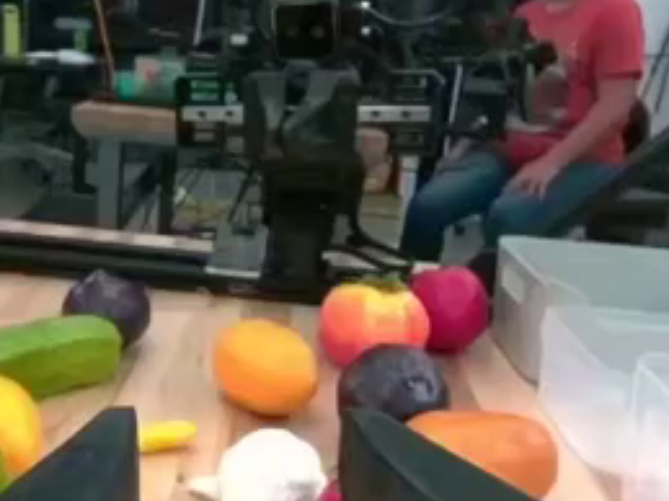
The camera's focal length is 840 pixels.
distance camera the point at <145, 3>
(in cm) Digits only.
382.9
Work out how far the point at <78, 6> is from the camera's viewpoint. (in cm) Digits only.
393.1
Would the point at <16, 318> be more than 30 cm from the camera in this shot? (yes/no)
yes
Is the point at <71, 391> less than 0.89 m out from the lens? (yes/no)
yes
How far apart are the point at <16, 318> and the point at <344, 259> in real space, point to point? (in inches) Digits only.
13.4
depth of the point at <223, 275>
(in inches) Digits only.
30.1
